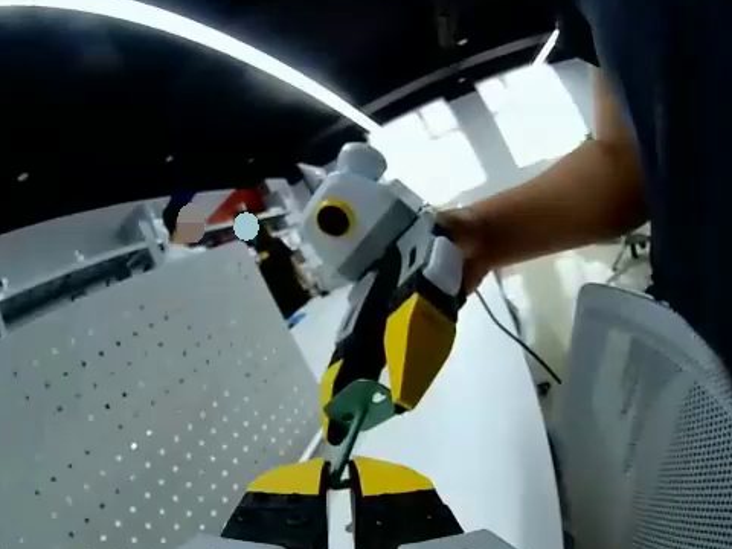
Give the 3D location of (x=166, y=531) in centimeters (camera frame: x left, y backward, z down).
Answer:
(20.9, -21.5, 27.4)

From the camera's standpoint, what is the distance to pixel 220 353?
0.403 metres

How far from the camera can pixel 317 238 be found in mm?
227

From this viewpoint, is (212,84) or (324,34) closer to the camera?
(212,84)

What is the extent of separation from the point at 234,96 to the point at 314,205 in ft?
10.888

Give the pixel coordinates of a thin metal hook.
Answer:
[348,438]

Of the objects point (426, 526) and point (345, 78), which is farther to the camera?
point (345, 78)

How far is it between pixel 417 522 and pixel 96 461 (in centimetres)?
32.5

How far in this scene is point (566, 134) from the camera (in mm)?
4164

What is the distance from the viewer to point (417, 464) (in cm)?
35.9

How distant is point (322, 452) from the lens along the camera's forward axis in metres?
0.469

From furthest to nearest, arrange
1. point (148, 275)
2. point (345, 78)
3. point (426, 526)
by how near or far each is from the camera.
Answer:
point (345, 78), point (148, 275), point (426, 526)

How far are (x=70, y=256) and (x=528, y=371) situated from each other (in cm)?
321.3

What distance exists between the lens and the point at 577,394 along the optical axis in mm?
267

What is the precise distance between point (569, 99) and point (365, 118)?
346.0 centimetres

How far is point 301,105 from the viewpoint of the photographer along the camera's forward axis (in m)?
3.776

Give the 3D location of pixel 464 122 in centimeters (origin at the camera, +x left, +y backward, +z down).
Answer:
(-166.5, -480.2, -252.8)

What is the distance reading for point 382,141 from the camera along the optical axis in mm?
5404
